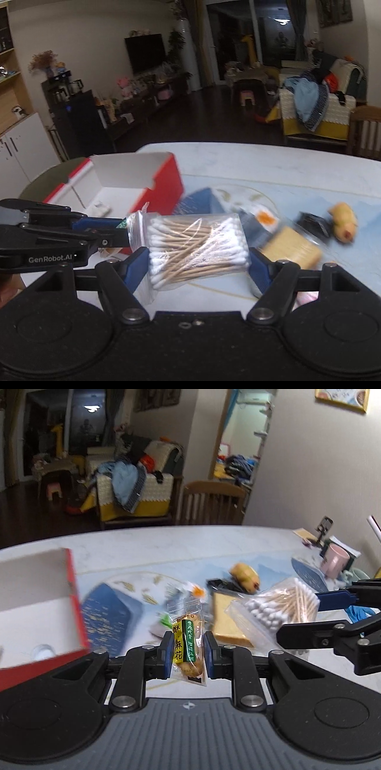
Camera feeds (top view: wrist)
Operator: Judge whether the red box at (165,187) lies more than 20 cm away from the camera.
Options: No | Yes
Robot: Yes
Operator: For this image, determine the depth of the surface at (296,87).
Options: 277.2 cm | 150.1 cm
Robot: 150.1 cm
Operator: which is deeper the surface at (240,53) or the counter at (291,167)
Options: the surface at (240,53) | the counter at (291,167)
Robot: the surface at (240,53)
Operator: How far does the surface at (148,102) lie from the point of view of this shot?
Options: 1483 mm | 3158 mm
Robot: 3158 mm
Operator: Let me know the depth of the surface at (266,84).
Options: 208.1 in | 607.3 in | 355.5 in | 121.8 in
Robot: 121.8 in
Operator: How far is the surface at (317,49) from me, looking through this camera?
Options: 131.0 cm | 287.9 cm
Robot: 287.9 cm
